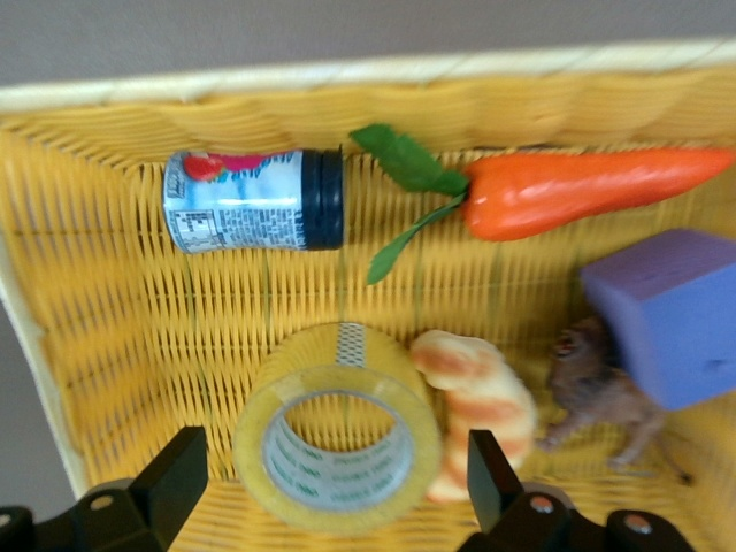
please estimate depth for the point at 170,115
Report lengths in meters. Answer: 0.179
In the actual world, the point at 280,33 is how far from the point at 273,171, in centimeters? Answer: 8.0
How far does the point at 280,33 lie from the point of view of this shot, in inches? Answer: 8.7
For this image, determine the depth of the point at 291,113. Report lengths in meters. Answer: 0.184
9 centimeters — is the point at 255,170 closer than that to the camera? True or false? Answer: false
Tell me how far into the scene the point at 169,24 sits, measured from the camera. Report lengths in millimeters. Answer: 219
